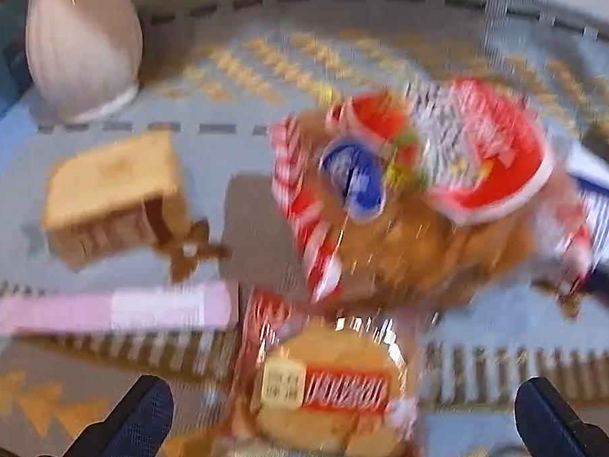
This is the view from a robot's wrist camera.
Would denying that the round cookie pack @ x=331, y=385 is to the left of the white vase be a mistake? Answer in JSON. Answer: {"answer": "no"}
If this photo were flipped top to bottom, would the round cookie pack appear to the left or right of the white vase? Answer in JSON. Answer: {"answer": "right"}
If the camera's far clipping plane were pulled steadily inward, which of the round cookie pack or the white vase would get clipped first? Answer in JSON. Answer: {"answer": "the white vase"}
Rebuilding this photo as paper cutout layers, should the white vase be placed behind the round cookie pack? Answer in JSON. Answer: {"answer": "yes"}
